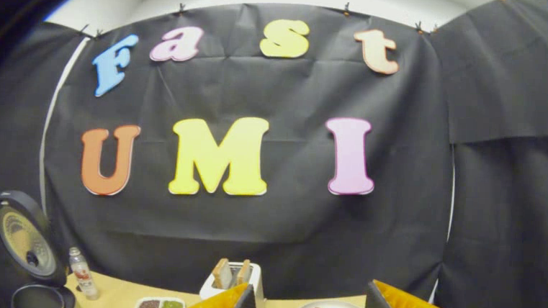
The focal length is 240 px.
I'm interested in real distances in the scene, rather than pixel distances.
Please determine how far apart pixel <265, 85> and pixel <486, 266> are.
Approximately 1103 millimeters

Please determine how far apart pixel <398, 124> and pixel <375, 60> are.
Approximately 351 millimeters

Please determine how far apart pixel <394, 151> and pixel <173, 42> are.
Approximately 1106 millimeters

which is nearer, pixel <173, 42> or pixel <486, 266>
Pixel <486, 266>

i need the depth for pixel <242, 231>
Approximately 737 millimeters

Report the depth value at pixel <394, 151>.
Approximately 788 millimeters

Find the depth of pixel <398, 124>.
Approximately 794 millimeters

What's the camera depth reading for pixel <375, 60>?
Approximately 864 millimeters

